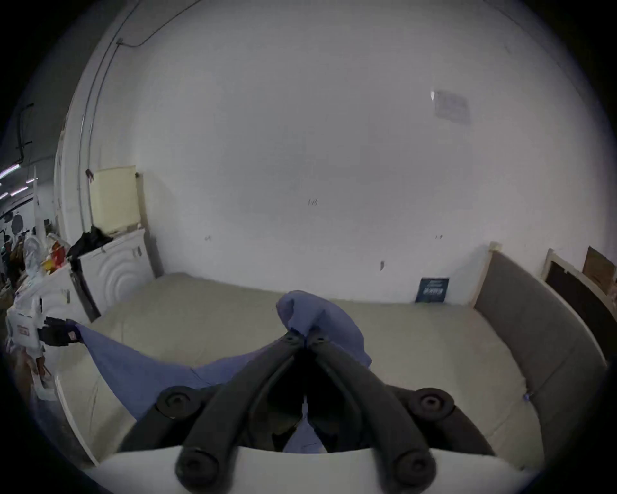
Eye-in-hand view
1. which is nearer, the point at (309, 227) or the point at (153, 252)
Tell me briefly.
The nearer one is the point at (309, 227).
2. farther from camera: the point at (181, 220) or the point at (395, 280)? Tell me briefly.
the point at (181, 220)
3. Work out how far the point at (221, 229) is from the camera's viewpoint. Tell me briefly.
950 millimetres, roughly.
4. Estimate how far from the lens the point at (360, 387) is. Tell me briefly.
52 millimetres, roughly.
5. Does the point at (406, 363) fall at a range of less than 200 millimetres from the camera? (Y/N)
N
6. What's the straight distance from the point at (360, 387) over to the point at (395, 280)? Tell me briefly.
Estimated: 899 millimetres.
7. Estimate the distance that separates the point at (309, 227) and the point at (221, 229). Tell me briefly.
Straight line: 506 millimetres.
